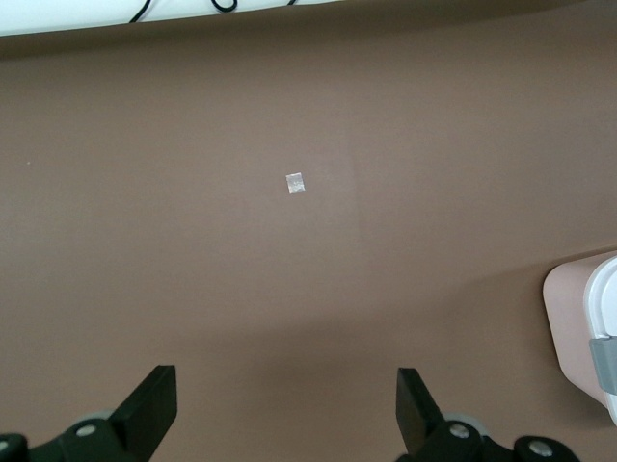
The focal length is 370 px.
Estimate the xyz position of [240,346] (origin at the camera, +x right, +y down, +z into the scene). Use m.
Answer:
(-0.109, 0.170, 0.572)

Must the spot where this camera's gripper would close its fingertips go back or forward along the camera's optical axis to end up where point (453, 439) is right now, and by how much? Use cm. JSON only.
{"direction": "back", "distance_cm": 6.4}

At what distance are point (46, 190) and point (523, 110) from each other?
742 mm

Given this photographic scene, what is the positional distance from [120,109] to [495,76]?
0.576m

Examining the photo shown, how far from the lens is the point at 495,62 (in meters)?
0.567

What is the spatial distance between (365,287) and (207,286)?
242 mm

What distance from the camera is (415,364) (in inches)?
22.57

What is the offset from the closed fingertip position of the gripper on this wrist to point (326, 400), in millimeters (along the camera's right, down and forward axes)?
(33, 194, 410)

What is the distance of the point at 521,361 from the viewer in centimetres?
57.6

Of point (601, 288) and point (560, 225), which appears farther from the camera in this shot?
point (560, 225)

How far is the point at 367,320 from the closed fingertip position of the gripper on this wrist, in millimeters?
425

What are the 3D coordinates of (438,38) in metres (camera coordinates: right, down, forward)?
(0.193, -0.301, 0.565)

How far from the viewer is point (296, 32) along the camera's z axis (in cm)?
56.4

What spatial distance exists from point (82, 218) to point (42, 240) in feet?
0.227

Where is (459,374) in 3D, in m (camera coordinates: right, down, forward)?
(0.229, 0.217, 0.576)

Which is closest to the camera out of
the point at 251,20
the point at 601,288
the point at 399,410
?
the point at 399,410

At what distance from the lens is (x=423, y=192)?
569 millimetres

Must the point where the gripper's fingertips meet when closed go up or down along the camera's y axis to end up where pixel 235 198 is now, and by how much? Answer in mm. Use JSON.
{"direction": "up", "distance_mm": 118}

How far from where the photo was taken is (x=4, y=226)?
22.39 inches

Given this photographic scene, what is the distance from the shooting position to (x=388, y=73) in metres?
0.566

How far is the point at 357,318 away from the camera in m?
0.572

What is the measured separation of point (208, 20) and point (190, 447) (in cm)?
65.6

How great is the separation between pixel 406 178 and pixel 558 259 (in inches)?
10.54

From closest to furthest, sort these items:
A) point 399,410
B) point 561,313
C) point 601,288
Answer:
point 399,410 < point 601,288 < point 561,313

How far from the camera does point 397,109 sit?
567 mm

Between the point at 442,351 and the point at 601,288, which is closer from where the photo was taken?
the point at 601,288
